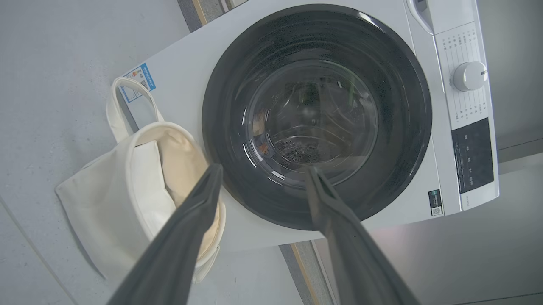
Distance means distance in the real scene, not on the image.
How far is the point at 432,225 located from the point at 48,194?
1.736m

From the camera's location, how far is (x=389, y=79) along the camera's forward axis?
0.383m

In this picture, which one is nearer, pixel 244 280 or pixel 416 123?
pixel 416 123

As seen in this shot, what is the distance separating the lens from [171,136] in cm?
48.8

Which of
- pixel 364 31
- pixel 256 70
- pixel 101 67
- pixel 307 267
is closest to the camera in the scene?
pixel 364 31

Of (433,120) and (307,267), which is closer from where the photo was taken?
(433,120)

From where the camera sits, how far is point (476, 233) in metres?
1.167

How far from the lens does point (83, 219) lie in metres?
0.361

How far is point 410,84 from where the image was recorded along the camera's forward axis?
372 millimetres

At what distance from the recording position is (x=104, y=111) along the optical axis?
524 mm

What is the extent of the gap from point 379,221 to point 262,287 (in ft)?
2.573

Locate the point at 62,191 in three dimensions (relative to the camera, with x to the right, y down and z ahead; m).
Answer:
(-0.382, 0.082, 0.366)

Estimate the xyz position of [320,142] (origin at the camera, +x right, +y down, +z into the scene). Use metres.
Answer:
(0.122, -0.011, 0.494)

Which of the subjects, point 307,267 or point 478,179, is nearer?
point 478,179

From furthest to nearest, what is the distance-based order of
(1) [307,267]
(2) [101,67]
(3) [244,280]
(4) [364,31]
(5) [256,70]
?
(1) [307,267]
(3) [244,280]
(2) [101,67]
(5) [256,70]
(4) [364,31]

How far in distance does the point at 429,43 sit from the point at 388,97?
0.405 ft

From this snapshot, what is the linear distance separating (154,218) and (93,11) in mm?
628

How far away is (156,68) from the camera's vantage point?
50.7cm

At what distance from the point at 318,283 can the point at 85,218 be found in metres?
1.565

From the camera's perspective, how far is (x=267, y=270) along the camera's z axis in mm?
1105

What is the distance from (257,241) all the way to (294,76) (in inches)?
18.10

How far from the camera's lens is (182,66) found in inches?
19.36

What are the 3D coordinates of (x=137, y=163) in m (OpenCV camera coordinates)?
(-0.290, 0.035, 0.449)
